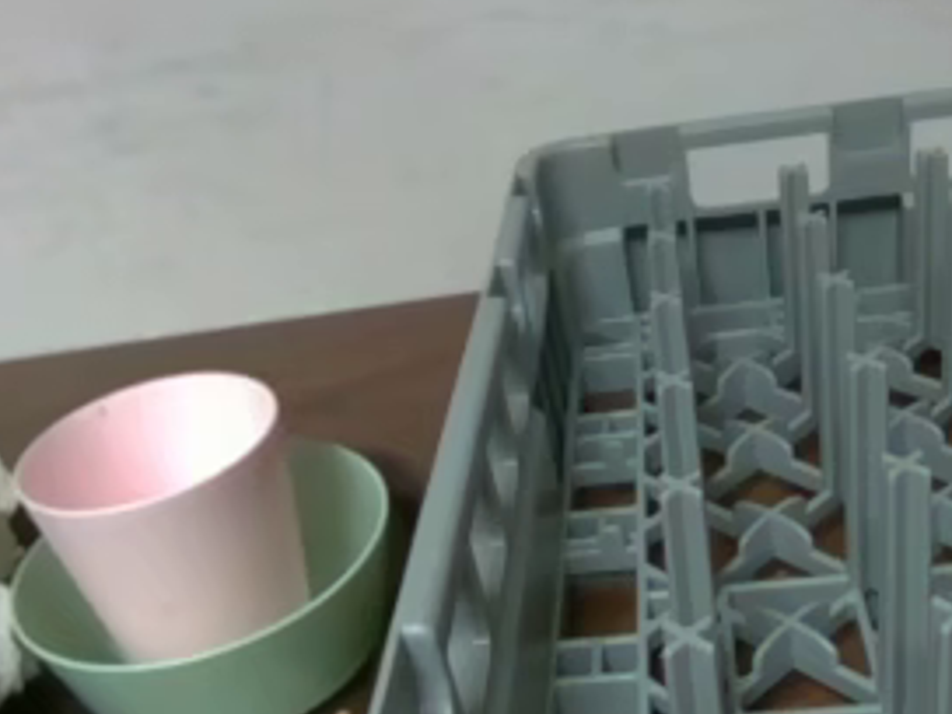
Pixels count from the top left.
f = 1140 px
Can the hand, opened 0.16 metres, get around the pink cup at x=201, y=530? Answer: Yes.
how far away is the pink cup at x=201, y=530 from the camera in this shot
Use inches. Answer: The pink cup at x=201, y=530 sits about 12.1 inches away.
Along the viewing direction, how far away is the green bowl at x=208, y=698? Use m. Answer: Somewhere near 0.316 metres.
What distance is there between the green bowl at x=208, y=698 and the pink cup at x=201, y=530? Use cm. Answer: My estimate is 4.9 centimetres.
